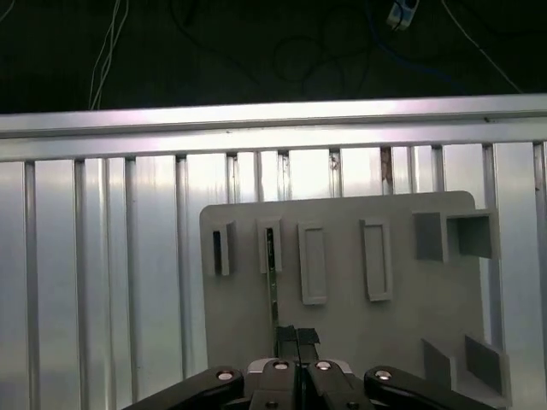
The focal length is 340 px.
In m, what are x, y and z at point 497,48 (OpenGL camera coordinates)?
(0.734, 0.529, -1.092)

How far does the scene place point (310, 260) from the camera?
24.4cm

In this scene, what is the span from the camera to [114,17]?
1103 millimetres

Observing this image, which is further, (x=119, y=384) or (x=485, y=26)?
(x=485, y=26)

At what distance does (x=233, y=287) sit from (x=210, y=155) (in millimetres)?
103

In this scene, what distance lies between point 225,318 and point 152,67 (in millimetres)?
1060

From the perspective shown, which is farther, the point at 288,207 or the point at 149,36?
the point at 149,36

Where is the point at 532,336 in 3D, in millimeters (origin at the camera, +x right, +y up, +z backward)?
(201, -98, -259)

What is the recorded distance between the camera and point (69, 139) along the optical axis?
0.27 meters

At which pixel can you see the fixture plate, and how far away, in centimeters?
(342,342), 25.1 centimeters

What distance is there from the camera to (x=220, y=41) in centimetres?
109.2

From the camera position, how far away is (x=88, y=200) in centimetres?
26.4

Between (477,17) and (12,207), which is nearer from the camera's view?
(12,207)

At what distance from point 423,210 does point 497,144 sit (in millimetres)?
82

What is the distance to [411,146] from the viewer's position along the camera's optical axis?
0.870 feet

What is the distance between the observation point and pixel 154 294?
262 mm

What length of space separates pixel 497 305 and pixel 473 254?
2.26 inches

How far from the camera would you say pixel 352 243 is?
0.830 feet
